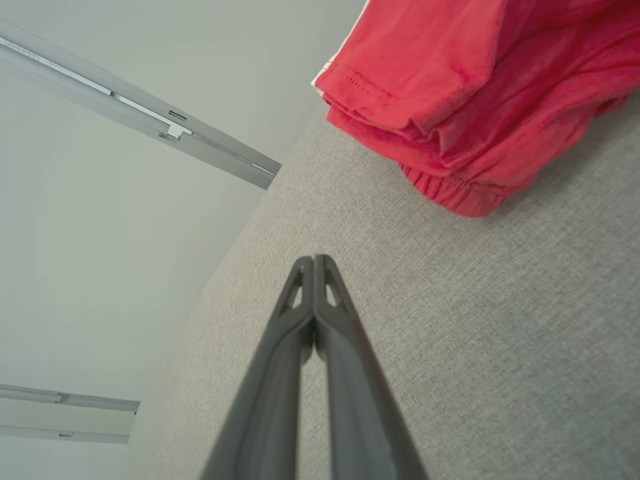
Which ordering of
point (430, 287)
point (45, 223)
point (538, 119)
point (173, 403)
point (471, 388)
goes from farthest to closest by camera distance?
point (45, 223)
point (173, 403)
point (430, 287)
point (471, 388)
point (538, 119)

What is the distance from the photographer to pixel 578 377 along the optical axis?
11.4 cm

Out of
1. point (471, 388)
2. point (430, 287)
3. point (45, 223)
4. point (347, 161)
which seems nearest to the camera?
point (471, 388)

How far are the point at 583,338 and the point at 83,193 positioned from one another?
0.646m

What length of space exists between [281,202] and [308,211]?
0.215 feet

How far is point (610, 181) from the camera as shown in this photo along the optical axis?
12.4cm

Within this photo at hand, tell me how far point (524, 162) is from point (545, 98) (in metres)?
0.026

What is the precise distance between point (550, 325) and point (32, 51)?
1.929 ft

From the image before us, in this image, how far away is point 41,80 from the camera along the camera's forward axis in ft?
1.322

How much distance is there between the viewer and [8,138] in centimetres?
43.7

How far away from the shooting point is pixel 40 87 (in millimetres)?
415

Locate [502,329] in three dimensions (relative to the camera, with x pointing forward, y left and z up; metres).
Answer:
(0.137, -0.074, -0.036)

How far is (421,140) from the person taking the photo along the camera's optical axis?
12.6 centimetres

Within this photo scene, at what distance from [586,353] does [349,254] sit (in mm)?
132

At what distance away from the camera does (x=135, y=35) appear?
0.433 metres

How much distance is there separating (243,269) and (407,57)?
0.894 ft

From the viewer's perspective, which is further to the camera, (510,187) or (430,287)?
(430,287)

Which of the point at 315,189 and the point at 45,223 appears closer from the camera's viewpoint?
the point at 315,189

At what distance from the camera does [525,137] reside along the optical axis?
117 mm

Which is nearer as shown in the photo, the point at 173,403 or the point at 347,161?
the point at 347,161

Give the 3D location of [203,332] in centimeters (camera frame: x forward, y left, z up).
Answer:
(40.5, 14.6, -11.6)

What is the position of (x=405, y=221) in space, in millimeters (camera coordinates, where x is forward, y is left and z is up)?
(194, -49, 10)

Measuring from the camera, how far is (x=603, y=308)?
115 mm
